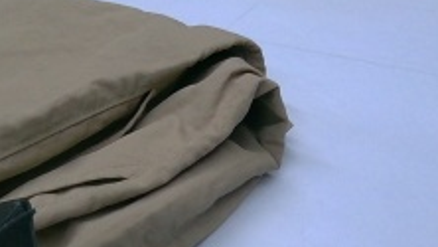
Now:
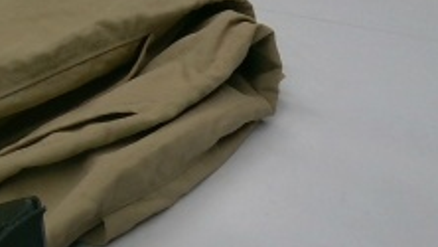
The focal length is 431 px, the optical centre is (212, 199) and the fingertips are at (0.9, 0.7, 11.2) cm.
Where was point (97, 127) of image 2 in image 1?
[83, 193]
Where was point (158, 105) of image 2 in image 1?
[151, 169]
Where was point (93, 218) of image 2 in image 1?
out of view
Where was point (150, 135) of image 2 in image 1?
[140, 201]
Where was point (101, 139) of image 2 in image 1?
[85, 208]
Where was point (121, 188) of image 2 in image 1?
out of view
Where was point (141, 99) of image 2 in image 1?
[133, 161]
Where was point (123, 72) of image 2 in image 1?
[119, 125]
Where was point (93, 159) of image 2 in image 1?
[75, 227]
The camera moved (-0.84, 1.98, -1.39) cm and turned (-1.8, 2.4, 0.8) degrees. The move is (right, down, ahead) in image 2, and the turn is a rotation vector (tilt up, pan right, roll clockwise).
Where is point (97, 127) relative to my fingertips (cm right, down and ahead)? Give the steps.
In image 1: (83, 193)
Lens distortion: small
Corrected for the turn = (83, 193) rotated by (1.8, -2.4, -0.8) degrees = (63, 181)
Disparity in y = 181 − 127 = 54 px
Pixels from centre = 181 − 199 = -18 px
Depth = (focal length × move down − pixels from centre × move ahead) ÷ disparity = (431 × 1.98 − (-18) × (-1.39)) ÷ 54 = (853.38 − 25.02) ÷ 54 = 828.36 ÷ 54 = 15.3 cm
Right of the camera = (x − centre x) × depth ÷ focal length = (97 − 212) × 15.3 ÷ 431 = -4.1 cm
Down from the camera = (y − centre y) × depth ÷ focal length = (127 − 199) × 15.3 ÷ 431 = -2.6 cm
Offset = (right, down, depth) − fingertips = (-4.1, -2.6, 15.3) − (0.9, 0.7, 11.2) = (-5.0, -3.3, 4.1) cm
Would the fingertips close on that exact spot? no
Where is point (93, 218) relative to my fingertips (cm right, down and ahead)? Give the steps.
In image 1: out of view, so can't triangulate
Estimated depth ≈ 15.2 cm
Right of the camera = (x − centre x) × depth ÷ focal length = (93 − 212) × 15.2 ÷ 431 = -4.2 cm
Down from the camera = (y − centre y) × depth ÷ focal length = (218 − 199) × 15.2 ÷ 431 = 0.7 cm
Offset = (right, down, depth) − fingertips = (-4.2, 0.7, 15.2) − (0.9, 0.7, 11.2) = (-5.1, 0.0, 4.0) cm
Would the fingertips close on that exact spot? no
